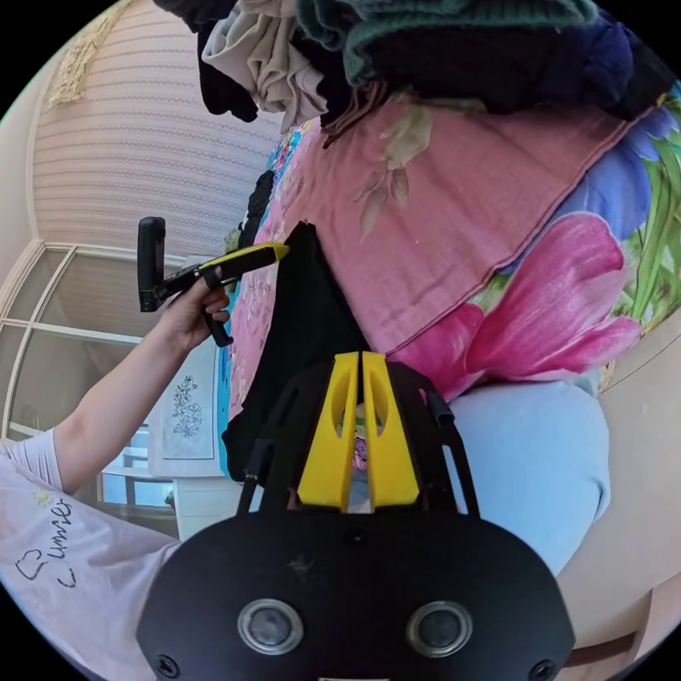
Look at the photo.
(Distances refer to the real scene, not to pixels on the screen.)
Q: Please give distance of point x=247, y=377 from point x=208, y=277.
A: Straight line: 47.5 centimetres.
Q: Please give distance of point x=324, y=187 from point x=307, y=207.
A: Straight line: 9.1 centimetres.
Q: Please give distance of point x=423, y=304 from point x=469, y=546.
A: Straight line: 15.9 centimetres.
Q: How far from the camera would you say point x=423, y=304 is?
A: Estimated at 17.2 centimetres.
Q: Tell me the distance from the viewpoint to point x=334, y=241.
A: Looks like 28.2 centimetres.
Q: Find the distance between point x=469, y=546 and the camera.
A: Approximately 3.6 centimetres.
